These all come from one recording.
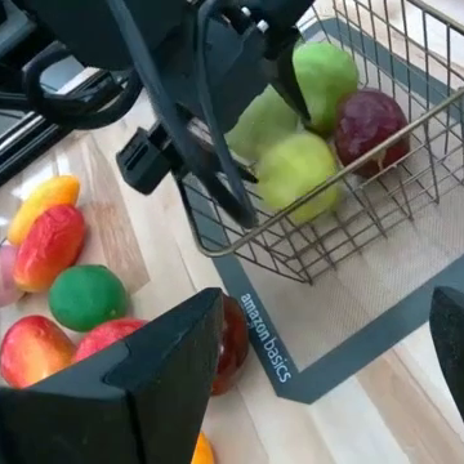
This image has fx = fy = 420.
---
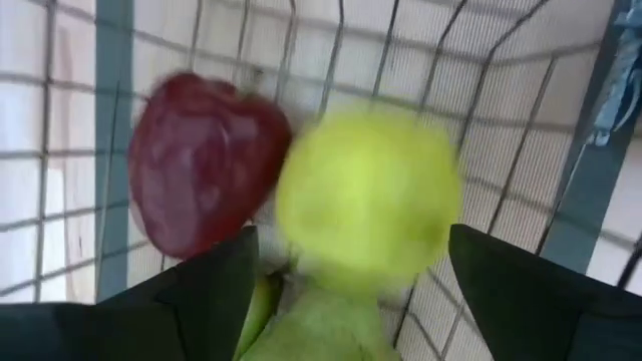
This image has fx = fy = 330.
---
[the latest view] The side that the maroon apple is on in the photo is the left.
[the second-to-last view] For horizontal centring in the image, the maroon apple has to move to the left.
